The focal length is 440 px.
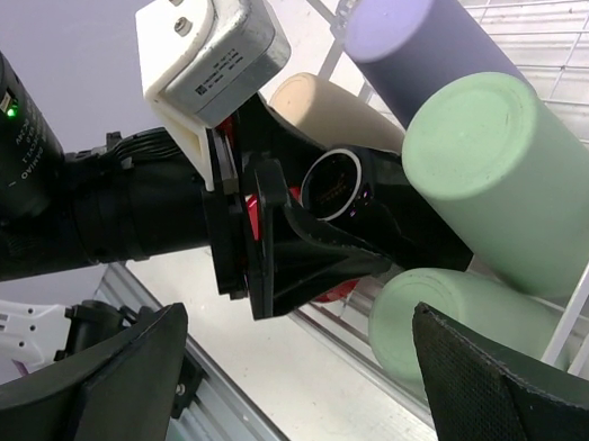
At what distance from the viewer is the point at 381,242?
24.7 cm

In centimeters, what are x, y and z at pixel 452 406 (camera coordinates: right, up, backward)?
(3.8, -4.5, -10.3)

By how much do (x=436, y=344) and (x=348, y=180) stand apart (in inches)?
5.40

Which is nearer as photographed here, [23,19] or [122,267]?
[23,19]

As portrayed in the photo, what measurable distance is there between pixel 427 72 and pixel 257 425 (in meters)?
0.37

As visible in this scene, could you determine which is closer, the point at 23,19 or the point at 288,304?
the point at 288,304

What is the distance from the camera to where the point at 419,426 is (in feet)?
1.07

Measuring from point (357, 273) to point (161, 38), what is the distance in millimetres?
156

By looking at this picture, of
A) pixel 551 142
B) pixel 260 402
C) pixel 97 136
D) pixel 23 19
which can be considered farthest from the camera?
pixel 97 136

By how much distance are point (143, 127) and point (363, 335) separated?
1.880 ft

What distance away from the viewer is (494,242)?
0.20 meters

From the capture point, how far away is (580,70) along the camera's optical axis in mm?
340

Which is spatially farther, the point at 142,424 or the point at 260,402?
the point at 260,402

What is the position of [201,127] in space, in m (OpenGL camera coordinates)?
(-0.035, 0.034, -0.168)

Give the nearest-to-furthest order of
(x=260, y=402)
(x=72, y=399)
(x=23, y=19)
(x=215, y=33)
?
(x=72, y=399)
(x=215, y=33)
(x=260, y=402)
(x=23, y=19)

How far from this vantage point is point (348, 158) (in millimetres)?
245

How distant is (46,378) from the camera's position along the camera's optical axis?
79 mm

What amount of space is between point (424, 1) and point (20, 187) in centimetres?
20.5

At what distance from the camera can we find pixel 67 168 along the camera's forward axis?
197mm

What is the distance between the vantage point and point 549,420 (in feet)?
0.20

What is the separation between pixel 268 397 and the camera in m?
0.44

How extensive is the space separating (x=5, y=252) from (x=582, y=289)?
254mm

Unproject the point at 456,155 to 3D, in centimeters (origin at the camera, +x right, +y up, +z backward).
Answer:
(6.6, 2.6, -18.1)
